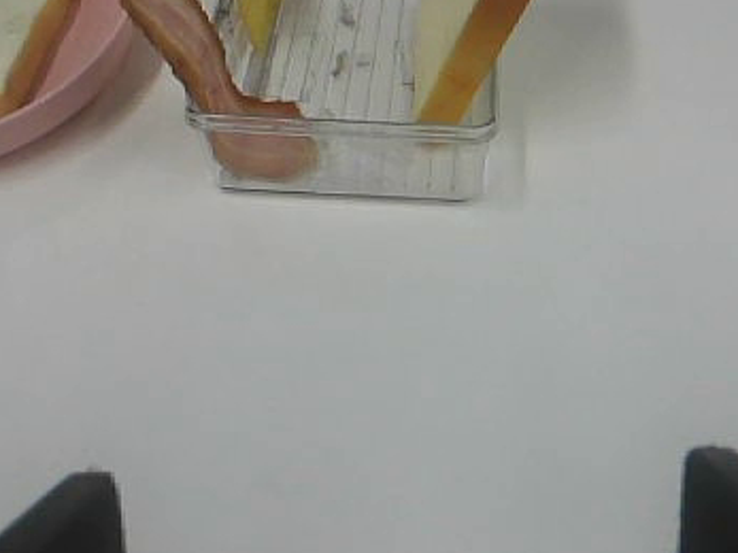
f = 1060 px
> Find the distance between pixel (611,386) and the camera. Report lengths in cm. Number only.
41.5
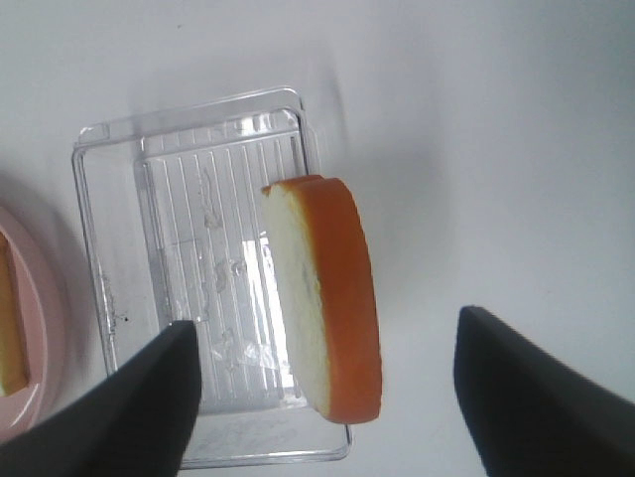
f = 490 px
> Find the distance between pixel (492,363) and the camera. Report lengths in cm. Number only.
9.6
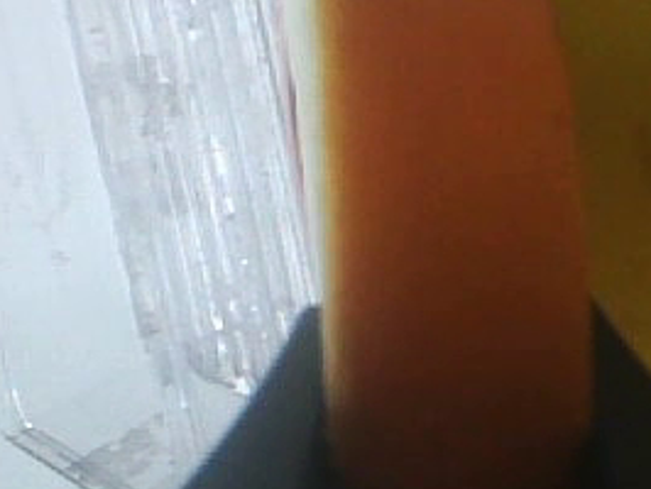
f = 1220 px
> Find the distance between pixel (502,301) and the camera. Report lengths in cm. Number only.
8.4
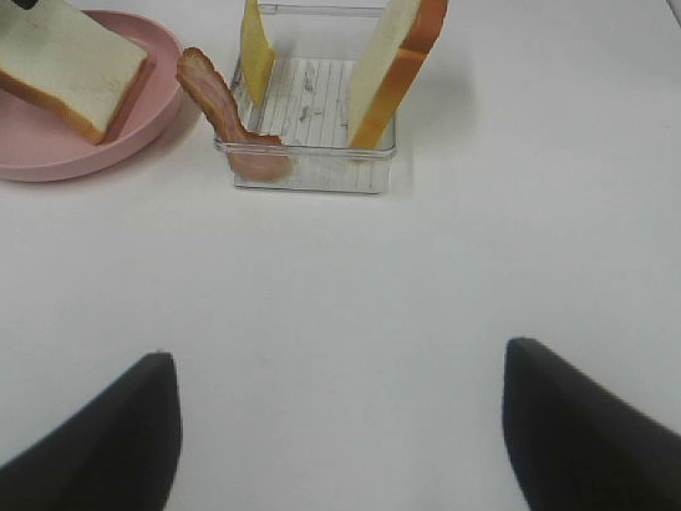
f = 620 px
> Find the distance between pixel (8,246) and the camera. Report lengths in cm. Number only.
44.9
